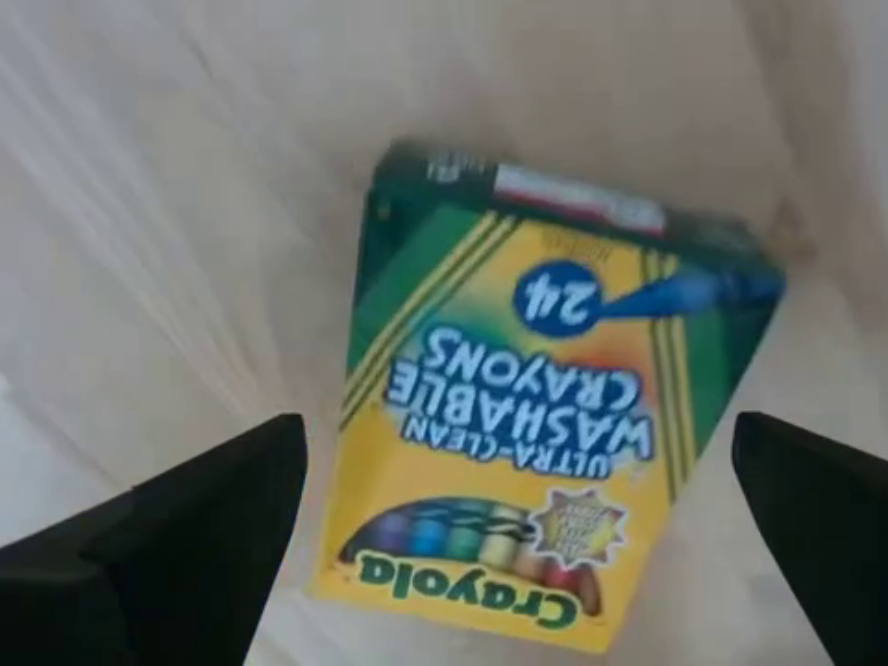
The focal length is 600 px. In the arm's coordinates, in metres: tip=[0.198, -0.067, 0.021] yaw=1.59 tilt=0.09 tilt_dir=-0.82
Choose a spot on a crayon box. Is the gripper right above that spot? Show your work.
Crayon box: at (548, 387)
Where the gripper would land: (524, 419)
Offset right in the image ≈ 0.005 m
Offset up in the image ≈ 0.007 m
Image right, in the arm's axes = (cos(yaw), sin(yaw)) = (cos(1.59), sin(1.59)) = (-0.019, 1.000)
Image up, in the arm's axes = (-sin(yaw), cos(yaw)) = (-1.000, -0.019)
Move = offset right × image right + offset up × image up = 0.005 × (-0.019, 1.000) + 0.007 × (-1.000, -0.019) = (-0.007, 0.005) m
New position = tip + move = (0.198, -0.067) + (-0.007, 0.005) = (0.191, -0.062) m
Length of the move = √((-0.007)² + 0.005²) = 0.009 m
Lined up (within 0.02 m)? 0.009 < 0.02, so yes
